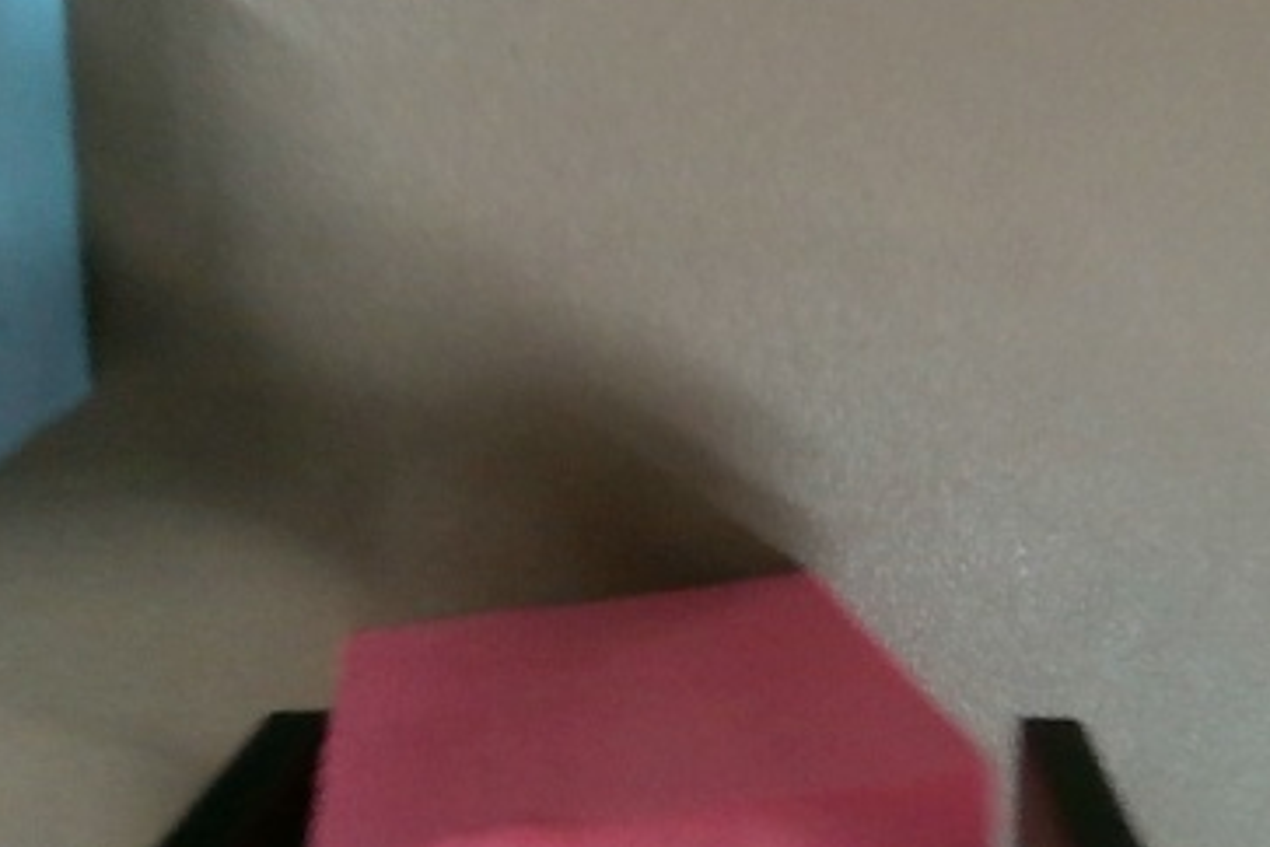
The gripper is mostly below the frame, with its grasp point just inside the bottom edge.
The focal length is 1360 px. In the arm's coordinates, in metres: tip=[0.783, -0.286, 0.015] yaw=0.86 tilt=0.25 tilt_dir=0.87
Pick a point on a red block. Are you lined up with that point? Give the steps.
Red block: at (648, 757)
Where the gripper would land: (674, 811)
Gap right in the picture ≈ -0.008 m
Gap up in the picture ≈ 0.021 m
Picture right, in the arm's axes = (cos(yaw), sin(yaw)) = (cos(0.86), sin(0.86)) = (0.652, 0.758)
Picture up, in the arm's axes = (-sin(yaw), cos(yaw)) = (-0.758, 0.652)
Move = gap right · picture right + gap up · picture up = -0.008 · (0.652, 0.758) + 0.021 · (-0.758, 0.652) = (-0.021, 0.008) m
Target = tip + move = (0.783, -0.286) + (-0.021, 0.008) = (0.762, -0.278) m
Distance to move = √((-0.021)² + 0.008²) = 0.022 m
Lined up (within 0.02 m)? 0.022 ≥ 0.02, so no
